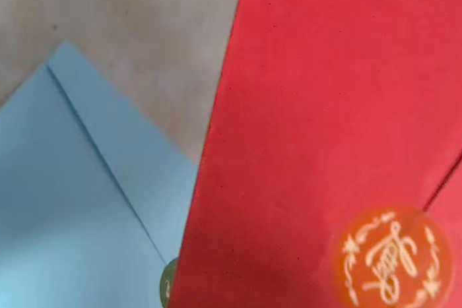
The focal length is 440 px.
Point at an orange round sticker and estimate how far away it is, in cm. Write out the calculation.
Pixel: (393, 268)
Edges: (338, 266), (451, 266)
Apparent size = 451 − 338 = 113 px
True size ≈ 2.9 cm
Depth = focal length × true size ÷ apparent size = 440 × 2.9 ÷ 113 = 11.3 cm
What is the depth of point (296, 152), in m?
0.111
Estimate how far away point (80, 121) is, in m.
0.198
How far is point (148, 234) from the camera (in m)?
0.211
